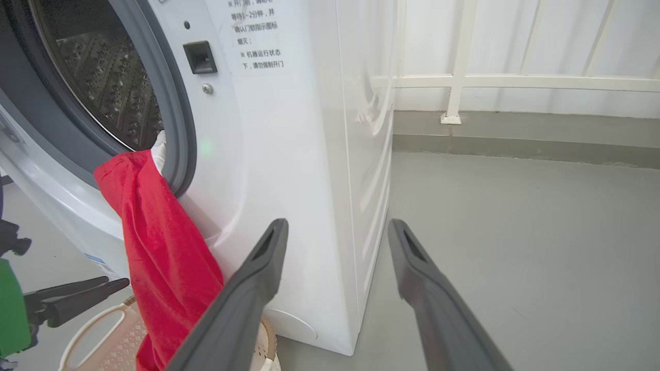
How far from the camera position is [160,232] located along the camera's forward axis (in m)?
0.333

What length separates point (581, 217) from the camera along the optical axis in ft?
2.156

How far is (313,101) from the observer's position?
171mm

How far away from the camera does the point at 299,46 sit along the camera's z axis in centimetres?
15.2

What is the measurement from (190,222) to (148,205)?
60 mm

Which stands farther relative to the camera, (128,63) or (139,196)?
(128,63)

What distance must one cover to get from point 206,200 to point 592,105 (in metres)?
1.403

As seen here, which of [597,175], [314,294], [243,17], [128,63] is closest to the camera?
[243,17]

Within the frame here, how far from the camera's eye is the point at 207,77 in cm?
21.0

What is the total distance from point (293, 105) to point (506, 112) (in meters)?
1.230

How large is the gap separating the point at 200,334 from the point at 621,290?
745 mm

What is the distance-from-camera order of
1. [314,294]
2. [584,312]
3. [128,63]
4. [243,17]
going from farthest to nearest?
1. [128,63]
2. [584,312]
3. [314,294]
4. [243,17]

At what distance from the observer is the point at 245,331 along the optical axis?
0.216 feet

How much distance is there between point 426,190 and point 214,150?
723 millimetres

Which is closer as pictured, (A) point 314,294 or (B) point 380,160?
(A) point 314,294

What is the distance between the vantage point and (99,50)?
510 mm

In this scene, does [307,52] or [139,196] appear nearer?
[307,52]

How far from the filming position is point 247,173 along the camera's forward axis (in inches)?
9.18

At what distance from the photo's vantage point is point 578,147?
85.0 cm

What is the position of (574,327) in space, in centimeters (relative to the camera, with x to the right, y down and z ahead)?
(42.3, 21.1, 43.5)

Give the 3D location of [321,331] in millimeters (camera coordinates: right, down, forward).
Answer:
(-18, 196, 404)

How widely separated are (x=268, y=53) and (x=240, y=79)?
0.030 meters

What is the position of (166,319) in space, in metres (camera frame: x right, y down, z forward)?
(-0.232, 0.156, 0.352)
